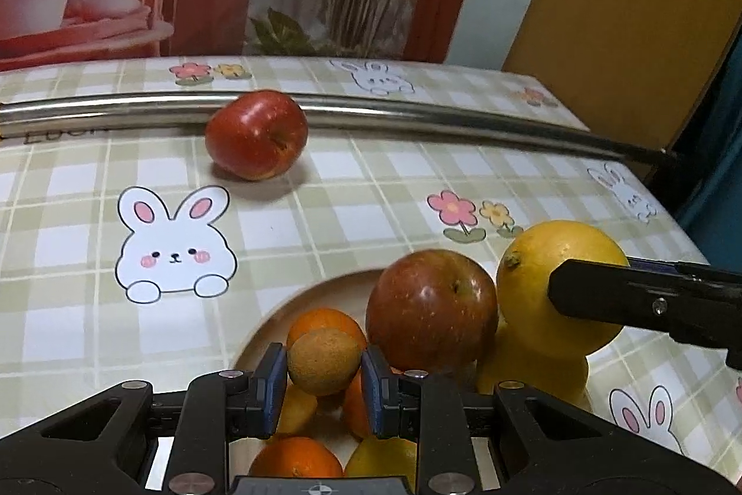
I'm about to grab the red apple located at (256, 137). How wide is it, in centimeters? Looks like 6.4 centimeters.
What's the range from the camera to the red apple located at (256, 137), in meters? I'd estimate 0.258 meters.
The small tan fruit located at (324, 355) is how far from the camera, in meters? It's 0.144 meters away.
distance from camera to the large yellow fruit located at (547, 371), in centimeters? I'd estimate 15.3 centimeters.
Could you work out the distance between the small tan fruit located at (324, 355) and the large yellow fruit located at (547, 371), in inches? Straight line: 3.5 inches.
